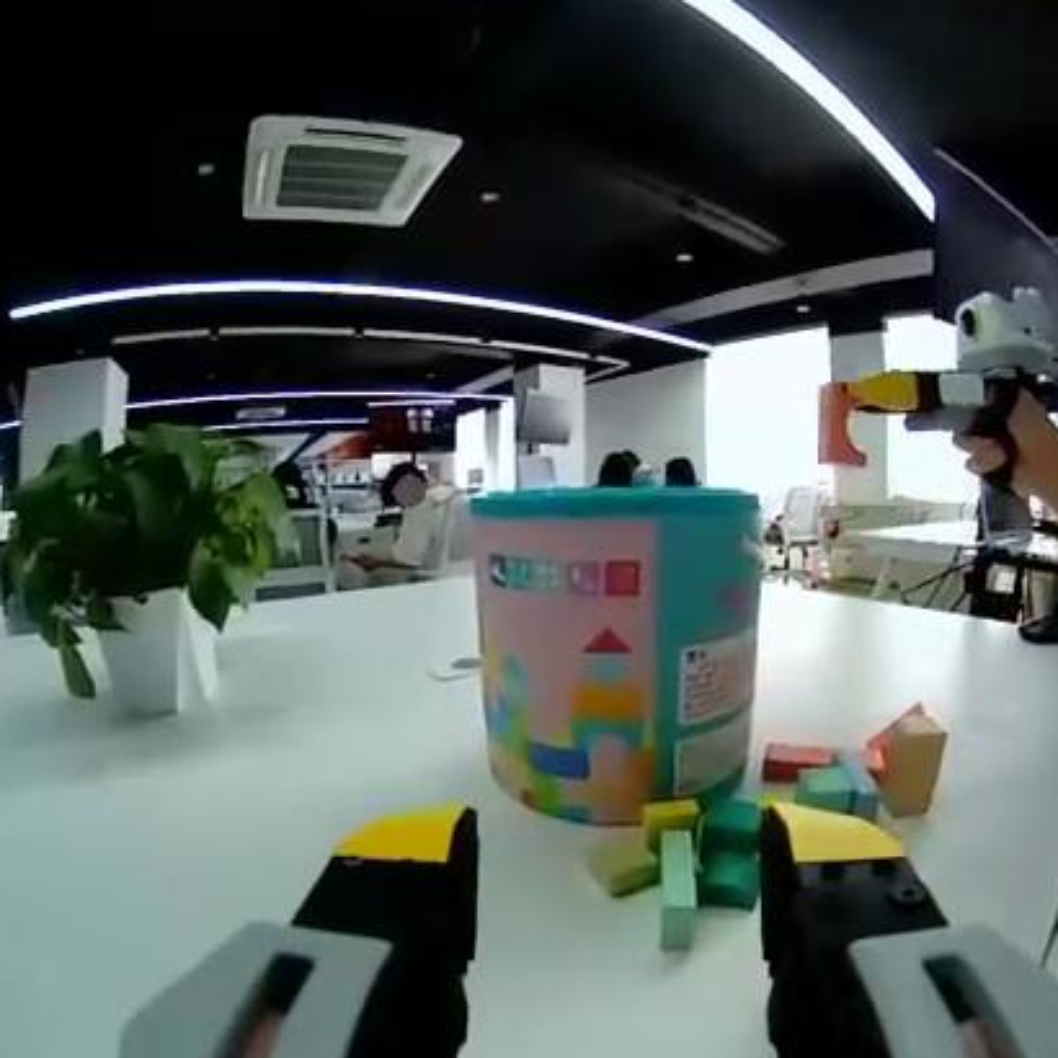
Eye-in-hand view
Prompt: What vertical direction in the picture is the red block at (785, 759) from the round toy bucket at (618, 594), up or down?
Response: down

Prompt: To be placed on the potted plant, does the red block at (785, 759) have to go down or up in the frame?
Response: up

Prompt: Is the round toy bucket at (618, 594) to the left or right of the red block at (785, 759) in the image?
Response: left

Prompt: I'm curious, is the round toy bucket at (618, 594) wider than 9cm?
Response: yes

